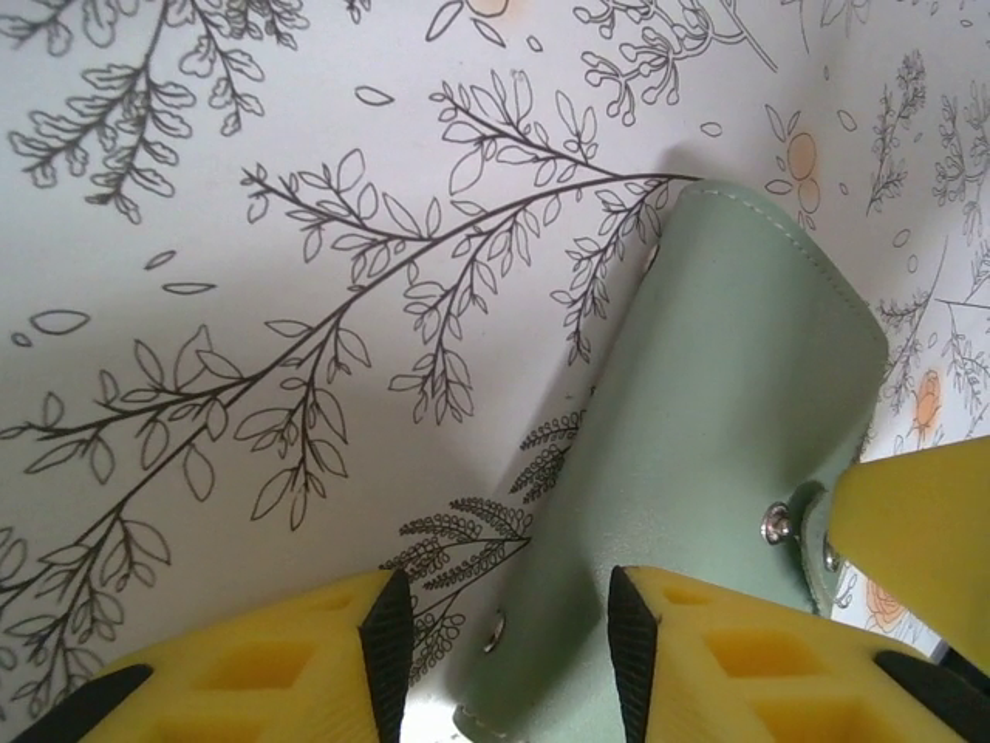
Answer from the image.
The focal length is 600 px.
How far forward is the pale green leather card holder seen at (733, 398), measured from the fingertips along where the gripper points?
Looks like 3.7 cm.
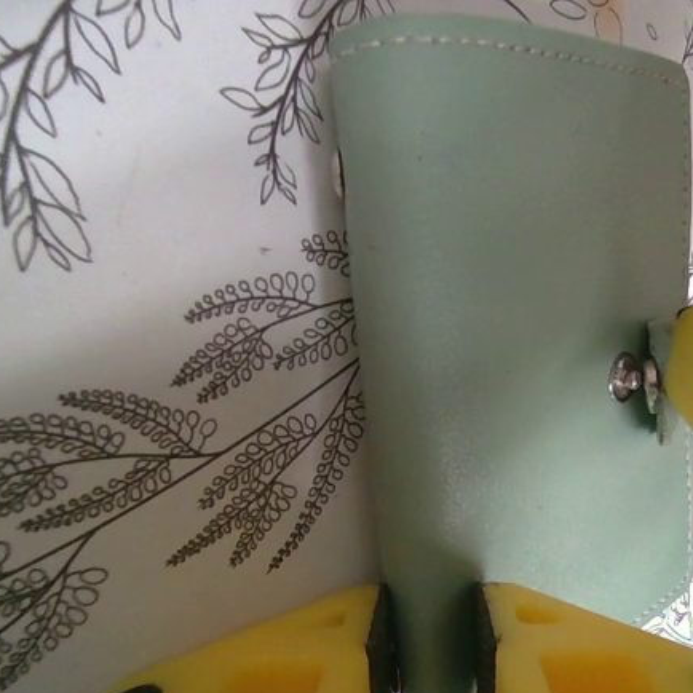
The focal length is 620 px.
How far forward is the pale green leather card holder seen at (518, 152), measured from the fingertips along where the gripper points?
Looks like 2.1 cm.
